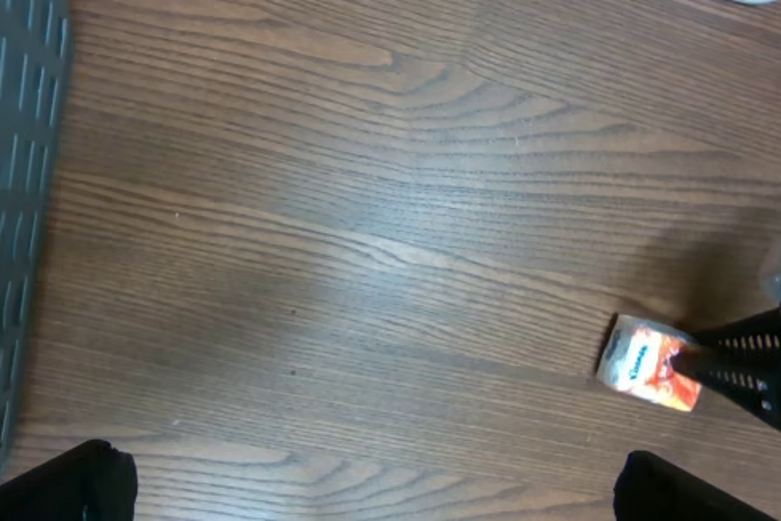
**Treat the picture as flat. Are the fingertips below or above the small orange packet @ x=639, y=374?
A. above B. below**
B.

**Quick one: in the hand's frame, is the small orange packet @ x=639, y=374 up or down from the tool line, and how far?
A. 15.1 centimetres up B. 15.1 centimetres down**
B.

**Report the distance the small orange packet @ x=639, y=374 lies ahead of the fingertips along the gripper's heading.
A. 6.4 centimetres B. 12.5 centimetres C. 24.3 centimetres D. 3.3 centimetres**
C.

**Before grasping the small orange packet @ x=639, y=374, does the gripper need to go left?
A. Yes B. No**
B.

